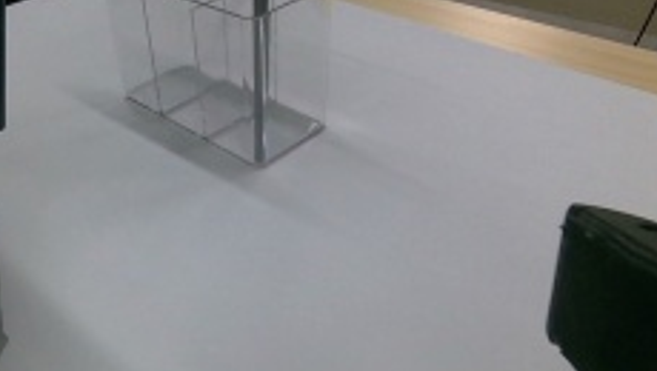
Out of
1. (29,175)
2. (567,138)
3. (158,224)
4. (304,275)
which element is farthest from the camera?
(567,138)

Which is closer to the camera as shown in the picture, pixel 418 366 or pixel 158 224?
pixel 418 366

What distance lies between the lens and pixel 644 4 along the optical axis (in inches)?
55.74

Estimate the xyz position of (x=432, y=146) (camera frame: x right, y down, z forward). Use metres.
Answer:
(0.054, -0.021, 0.351)

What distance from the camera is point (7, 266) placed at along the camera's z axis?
267 millimetres

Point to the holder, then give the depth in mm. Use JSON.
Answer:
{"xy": [212, 35], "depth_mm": 299}

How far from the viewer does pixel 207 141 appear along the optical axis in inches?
13.82

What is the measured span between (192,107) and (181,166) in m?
0.036

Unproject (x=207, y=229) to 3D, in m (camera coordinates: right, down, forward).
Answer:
(-0.058, 0.021, 0.291)

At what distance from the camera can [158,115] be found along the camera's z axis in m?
0.372

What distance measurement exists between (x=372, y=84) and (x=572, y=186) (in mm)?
136

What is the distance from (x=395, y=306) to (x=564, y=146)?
0.151 m

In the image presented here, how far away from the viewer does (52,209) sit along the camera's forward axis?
0.300m

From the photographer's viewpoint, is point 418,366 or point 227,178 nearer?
point 418,366

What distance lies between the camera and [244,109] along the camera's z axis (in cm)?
31.4

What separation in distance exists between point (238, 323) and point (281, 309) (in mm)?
19

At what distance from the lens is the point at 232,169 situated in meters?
0.331

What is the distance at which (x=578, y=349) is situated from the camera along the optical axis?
9.3cm
